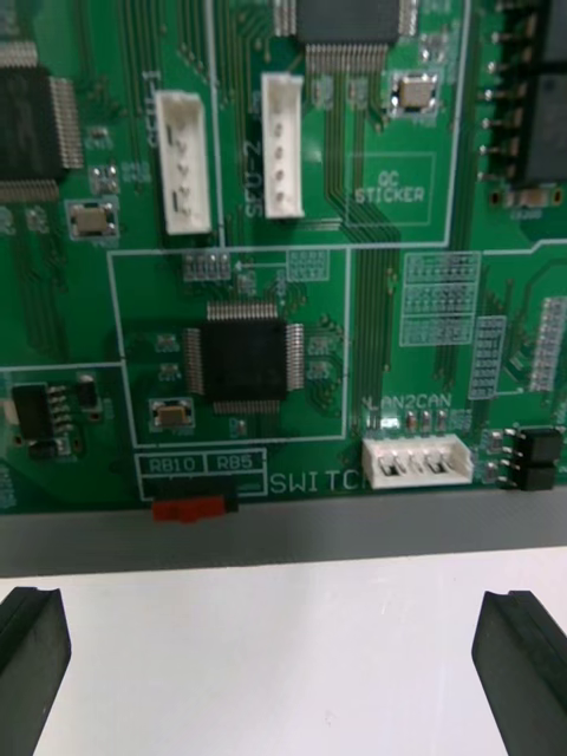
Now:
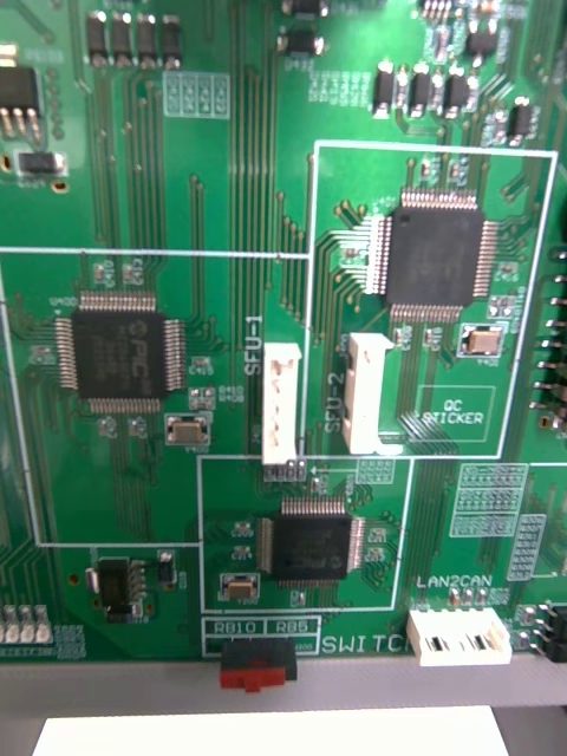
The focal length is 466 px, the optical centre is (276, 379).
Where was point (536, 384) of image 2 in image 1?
[482, 149]
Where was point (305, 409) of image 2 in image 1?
[221, 188]
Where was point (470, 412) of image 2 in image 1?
[409, 187]
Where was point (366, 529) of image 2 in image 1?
[305, 339]
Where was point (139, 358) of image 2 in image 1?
[25, 125]
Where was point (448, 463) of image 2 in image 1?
[389, 253]
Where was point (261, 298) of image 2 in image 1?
[157, 46]
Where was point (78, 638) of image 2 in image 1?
[5, 483]
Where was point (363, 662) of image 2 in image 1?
[316, 502]
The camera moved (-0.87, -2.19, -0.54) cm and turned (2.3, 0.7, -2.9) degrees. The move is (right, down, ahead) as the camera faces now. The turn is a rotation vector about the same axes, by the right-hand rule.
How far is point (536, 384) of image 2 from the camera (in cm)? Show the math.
Same point in image 1: (482, 149)
Lens distortion: small
Corrected for the turn = (482, 149) rotated by (-2.3, -0.7, 2.9) degrees = (482, 183)
Parallax in y = 183 − 384 = -201 px
Pixels from centre = 183 − 379 = -196 px
Depth = (focal length × move down − pixels from centre × move ahead) ÷ parallax = (466 × (-2.19) − (-196) × (-0.54)) ÷ (-201) = (-1020.54 − 105.84) ÷ (-201) = -1126.38 ÷ (-201) = 5.6 cm
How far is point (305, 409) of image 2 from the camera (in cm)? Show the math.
Same point in image 1: (221, 188)
Lens distortion: small
Corrected for the turn = (221, 188) rotated by (-2.3, -0.7, 2.9) degrees = (225, 207)
Parallax in y = 207 − 409 = -202 px
Pixels from centre = 207 − 379 = -172 px
Depth = (focal length × move down − pixels from centre × move ahead) ÷ parallax = (466 × (-2.19) − (-172) × (-0.54)) ÷ (-202) = (-1020.54 − 92.88) ÷ (-202) = -1113.42 ÷ (-202) = 5.5 cm
